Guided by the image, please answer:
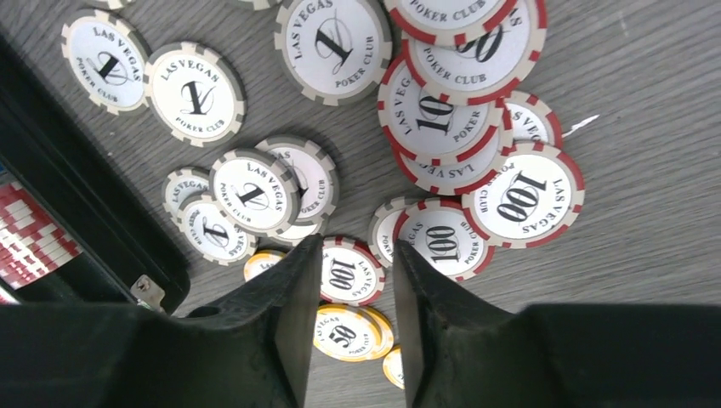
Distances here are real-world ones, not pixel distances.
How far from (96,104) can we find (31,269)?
0.073 meters

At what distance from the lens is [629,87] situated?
0.361ft

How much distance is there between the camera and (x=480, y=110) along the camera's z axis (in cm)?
11.3

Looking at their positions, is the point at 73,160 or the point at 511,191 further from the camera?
the point at 73,160

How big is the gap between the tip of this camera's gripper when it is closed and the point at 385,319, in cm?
5.4

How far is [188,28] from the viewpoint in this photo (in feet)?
0.428

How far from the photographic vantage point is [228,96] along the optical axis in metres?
0.137

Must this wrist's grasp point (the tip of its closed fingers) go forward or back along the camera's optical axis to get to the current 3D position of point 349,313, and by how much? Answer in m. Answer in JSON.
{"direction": "forward", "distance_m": 0.030}

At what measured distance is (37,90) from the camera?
6.13 inches

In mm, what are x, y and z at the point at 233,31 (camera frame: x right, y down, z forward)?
(-45, -61, 128)

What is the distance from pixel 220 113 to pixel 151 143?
0.043 metres

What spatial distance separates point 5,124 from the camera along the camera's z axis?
140mm

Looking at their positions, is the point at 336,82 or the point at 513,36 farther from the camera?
the point at 336,82

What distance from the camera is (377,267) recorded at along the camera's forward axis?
0.165 m

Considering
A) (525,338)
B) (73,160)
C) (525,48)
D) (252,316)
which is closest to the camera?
(525,338)

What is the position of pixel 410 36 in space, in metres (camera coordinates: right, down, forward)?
(0.014, -0.050, 0.110)

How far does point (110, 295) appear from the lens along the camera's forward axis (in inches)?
7.69

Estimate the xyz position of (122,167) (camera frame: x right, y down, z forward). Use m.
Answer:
(-0.113, -0.018, 0.171)

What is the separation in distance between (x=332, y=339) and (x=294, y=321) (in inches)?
4.50

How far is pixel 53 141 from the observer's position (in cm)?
15.2

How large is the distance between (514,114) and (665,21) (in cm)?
4.4

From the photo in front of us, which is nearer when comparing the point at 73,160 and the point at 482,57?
the point at 482,57

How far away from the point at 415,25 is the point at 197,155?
10.6 cm

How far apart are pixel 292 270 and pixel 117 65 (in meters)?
0.111

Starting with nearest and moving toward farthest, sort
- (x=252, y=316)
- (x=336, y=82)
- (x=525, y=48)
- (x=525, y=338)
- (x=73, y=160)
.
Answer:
(x=525, y=338) → (x=252, y=316) → (x=525, y=48) → (x=336, y=82) → (x=73, y=160)

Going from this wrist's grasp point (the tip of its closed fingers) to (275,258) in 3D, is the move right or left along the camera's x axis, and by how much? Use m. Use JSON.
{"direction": "left", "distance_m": 0.038}

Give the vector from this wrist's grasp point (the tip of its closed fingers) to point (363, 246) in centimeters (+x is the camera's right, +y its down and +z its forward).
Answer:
(0.3, 0.2, 1.3)
